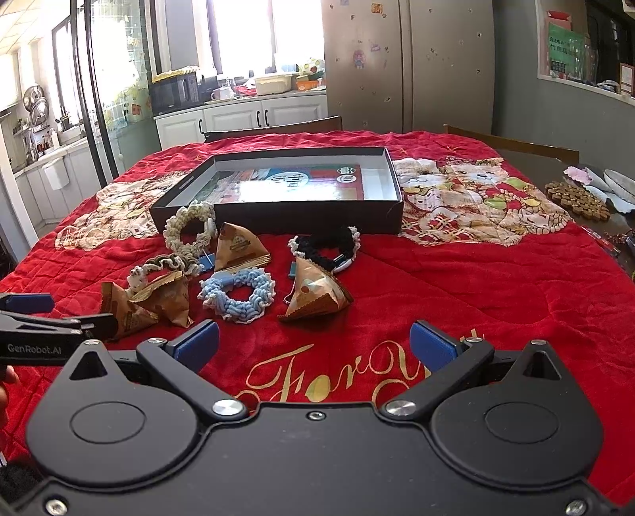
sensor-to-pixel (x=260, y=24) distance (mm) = 1826
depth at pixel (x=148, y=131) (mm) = 1967
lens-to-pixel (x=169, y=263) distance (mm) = 227
